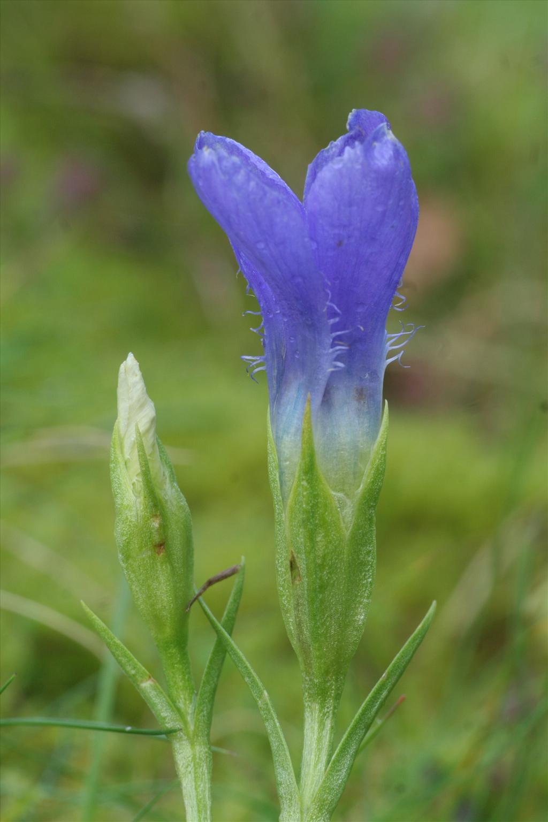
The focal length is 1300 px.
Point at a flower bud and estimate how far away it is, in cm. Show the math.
Pixel: (150, 514)
Opposite edges: (127, 356), (172, 644)
Span in the image = √((172 - 127)² + (644 - 356)²) = 291 px
Actual span ≈ 1.8 cm
Distance = focal length · actual span / span in the image = 1300 · 1.8 / 291 = 8.0 cm
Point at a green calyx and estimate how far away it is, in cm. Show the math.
Pixel: (325, 563)
Opposite edges: (308, 403), (320, 703)
Span in the image = √((320 - 308)² + (703 - 403)²) = 300 px
Actual span ≈ 1.8 cm
Distance = focal length · actual span / span in the image = 1300 · 1.8 / 300 = 7.8 cm
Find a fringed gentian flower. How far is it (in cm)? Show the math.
Pixel: (321, 391)
Opposite edges: (331, 811), (351, 115)
Span in the image = √((351 - 331)² + (811 - 115)²) = 696 px
Actual span ≈ 4.1 cm
Distance = focal length · actual span / span in the image = 1300 · 4.1 / 696 = 7.7 cm
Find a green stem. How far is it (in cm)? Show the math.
Pixel: (190, 737)
Opposite edges: (172, 641), (201, 820)
Span in the image = √((201 - 172)² + (820 - 641)²) = 181 px
Actual span ≈ 1.1 cm
Distance = focal length · actual span / span in the image = 1300 · 1.1 / 181 = 7.9 cm
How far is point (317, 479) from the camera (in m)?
0.07
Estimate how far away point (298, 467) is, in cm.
7.6
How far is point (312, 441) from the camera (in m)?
0.08
